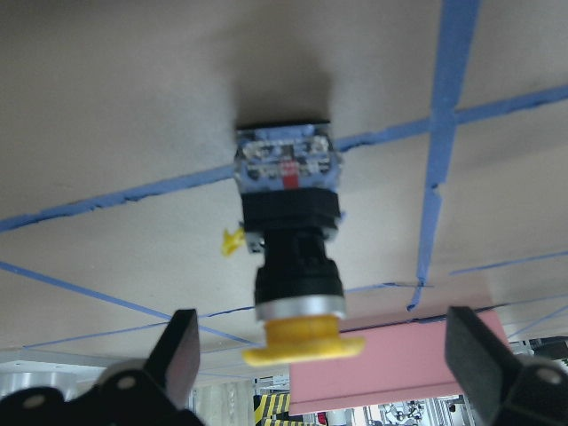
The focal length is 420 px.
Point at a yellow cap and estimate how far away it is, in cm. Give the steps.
Position in the image: (298, 339)
Edges: (300, 317), (305, 360)
Size in the image = sqrt((305 - 300)^2 + (360 - 317)^2) = 43 px
Physical size: about 1.3 cm
Distance = focal length * physical size / size in the image = 420 * 1.3 / 43 = 12.7 cm
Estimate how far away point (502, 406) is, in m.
0.08
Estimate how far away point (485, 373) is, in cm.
11.3
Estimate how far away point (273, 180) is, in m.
0.14
